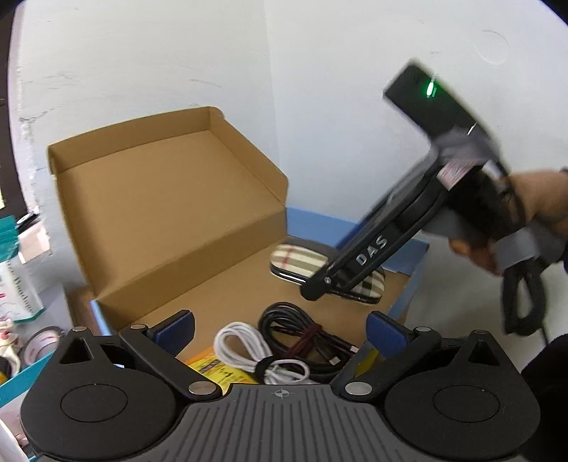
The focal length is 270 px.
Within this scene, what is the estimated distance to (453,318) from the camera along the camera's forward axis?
0.531 metres

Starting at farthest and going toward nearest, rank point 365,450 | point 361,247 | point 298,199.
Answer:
point 298,199 → point 361,247 → point 365,450

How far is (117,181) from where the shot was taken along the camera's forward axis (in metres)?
0.343

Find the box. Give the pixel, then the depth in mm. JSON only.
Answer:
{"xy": [170, 220], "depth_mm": 344}

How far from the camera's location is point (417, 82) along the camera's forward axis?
0.130m

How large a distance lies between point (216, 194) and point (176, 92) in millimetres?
247

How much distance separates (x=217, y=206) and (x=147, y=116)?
0.224 metres

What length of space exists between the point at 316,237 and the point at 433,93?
0.311 metres

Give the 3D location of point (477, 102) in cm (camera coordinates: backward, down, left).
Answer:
(-32.8, -26.2, -35.6)

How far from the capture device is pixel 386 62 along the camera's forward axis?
0.407m

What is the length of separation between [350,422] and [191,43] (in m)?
0.623

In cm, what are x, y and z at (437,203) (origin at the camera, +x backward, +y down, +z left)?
(-12.2, -2.3, -8.2)

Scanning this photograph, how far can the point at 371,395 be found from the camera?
56 millimetres

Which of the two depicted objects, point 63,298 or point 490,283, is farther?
point 490,283

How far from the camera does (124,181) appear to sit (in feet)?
1.143

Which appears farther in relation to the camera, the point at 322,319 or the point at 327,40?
the point at 327,40

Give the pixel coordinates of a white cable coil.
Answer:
(245, 347)

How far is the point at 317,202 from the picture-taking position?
68.7 centimetres

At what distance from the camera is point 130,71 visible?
34.2 cm
